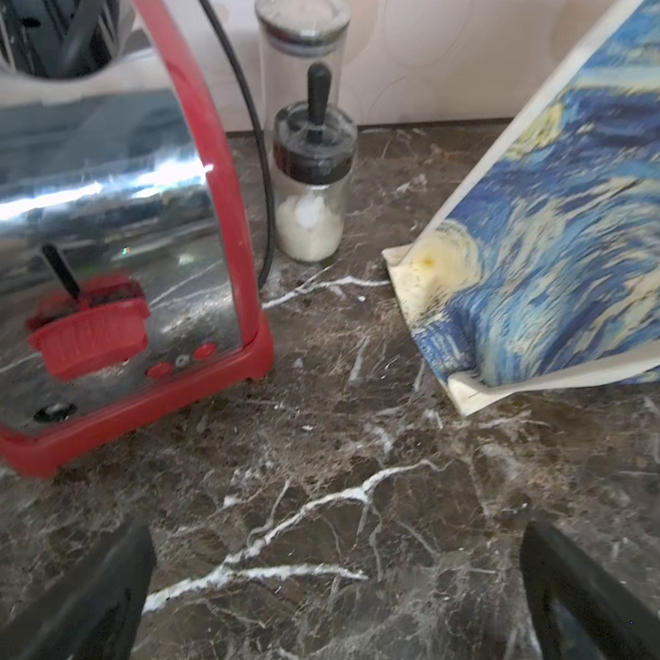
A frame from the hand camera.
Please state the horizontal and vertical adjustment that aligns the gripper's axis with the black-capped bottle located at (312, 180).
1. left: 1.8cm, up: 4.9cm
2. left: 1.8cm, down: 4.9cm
1
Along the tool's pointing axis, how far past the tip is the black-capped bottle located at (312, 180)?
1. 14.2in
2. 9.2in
2
